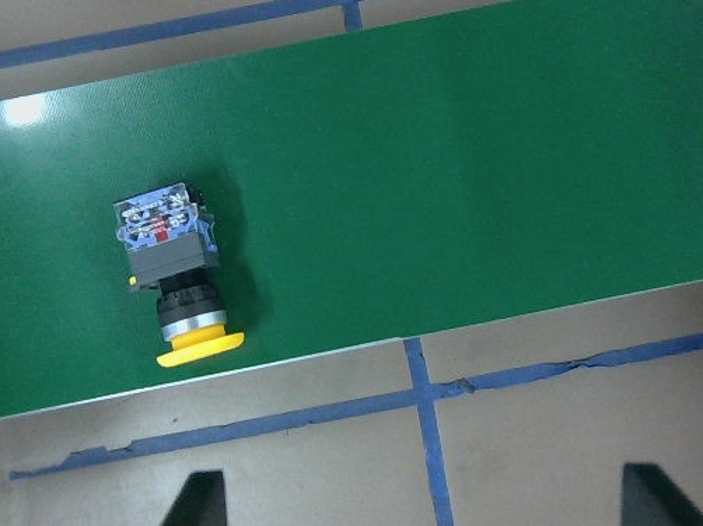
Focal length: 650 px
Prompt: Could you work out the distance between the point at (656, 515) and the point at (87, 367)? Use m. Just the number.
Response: 0.270

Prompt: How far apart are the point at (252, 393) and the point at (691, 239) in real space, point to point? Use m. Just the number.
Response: 0.253

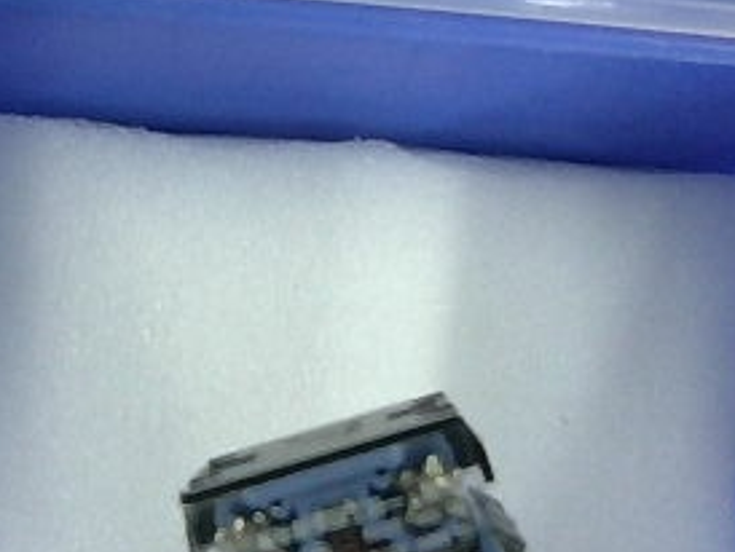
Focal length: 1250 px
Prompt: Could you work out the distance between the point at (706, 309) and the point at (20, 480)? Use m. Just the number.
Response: 0.149

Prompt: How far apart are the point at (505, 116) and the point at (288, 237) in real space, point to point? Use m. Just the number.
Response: 0.050

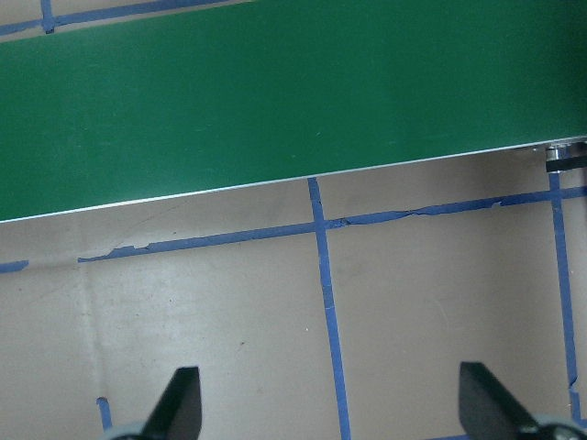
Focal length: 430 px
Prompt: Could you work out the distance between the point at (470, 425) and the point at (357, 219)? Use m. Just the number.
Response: 0.299

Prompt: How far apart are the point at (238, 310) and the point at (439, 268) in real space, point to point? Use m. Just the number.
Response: 0.208

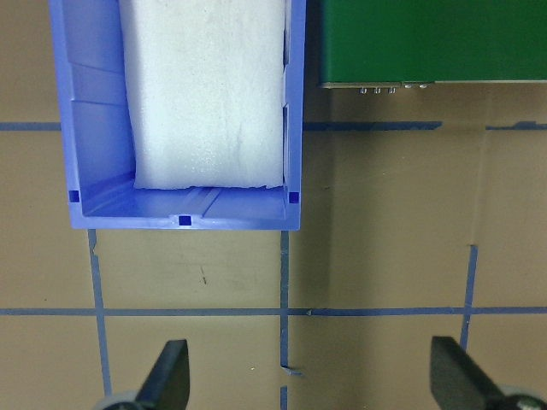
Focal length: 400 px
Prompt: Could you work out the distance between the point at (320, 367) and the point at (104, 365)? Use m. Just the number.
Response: 0.291

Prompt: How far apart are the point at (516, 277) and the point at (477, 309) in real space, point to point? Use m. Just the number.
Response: 0.065

